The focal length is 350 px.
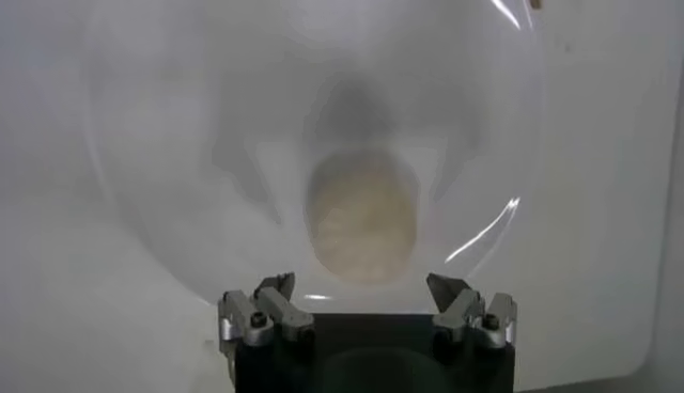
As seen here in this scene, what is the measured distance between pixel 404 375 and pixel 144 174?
0.719ft

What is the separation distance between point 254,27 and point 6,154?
0.189 meters

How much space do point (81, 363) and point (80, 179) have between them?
141 mm

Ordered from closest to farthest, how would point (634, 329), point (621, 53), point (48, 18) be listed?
point (48, 18) → point (621, 53) → point (634, 329)

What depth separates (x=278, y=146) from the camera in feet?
0.853

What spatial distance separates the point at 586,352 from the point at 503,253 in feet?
0.495

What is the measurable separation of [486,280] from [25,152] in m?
0.368

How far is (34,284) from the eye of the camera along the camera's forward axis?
250 mm

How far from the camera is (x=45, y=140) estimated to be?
0.780 feet

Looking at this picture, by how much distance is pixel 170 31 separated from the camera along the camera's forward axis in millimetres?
231

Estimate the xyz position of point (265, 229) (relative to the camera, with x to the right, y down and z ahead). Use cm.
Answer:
(-6.2, 2.4, 27.0)

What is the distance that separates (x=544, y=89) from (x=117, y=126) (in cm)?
33.2

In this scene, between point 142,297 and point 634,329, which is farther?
point 634,329

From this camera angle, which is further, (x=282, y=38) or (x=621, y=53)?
(x=621, y=53)

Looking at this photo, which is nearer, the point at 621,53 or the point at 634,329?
the point at 621,53

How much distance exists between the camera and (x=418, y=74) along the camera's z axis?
0.269 m

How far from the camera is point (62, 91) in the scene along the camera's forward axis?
9.26 inches

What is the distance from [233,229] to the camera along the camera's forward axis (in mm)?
265

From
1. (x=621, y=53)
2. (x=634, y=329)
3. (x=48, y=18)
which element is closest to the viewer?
(x=48, y=18)

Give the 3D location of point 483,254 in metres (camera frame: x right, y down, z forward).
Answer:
(0.121, 0.050, 0.307)

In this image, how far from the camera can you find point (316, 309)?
0.289 m

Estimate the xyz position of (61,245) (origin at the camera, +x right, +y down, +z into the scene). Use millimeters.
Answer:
(-205, 34, 249)

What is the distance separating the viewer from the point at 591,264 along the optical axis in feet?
1.086
